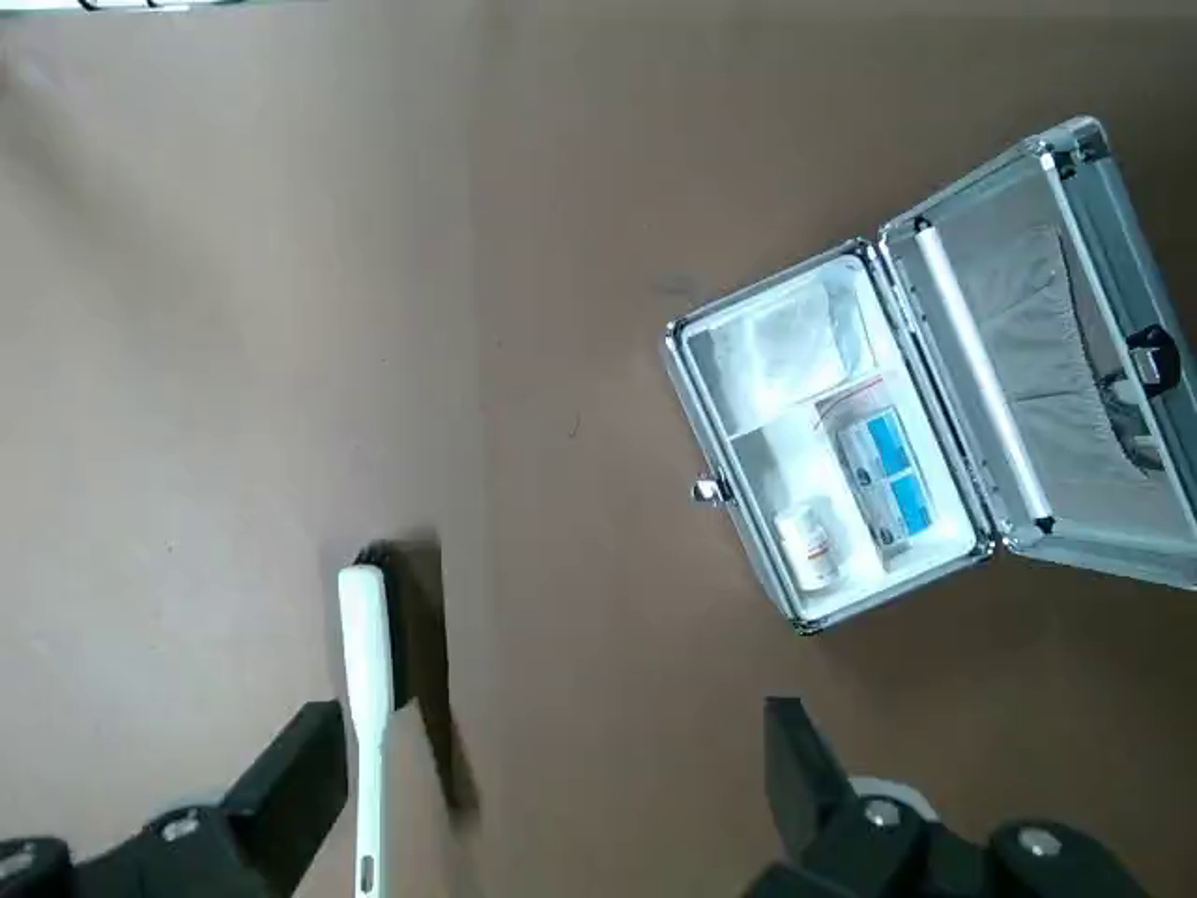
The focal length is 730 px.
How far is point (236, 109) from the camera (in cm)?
62.5
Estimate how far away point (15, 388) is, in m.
0.65
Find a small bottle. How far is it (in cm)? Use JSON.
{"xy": [805, 534], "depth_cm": 53.2}
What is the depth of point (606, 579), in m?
0.65
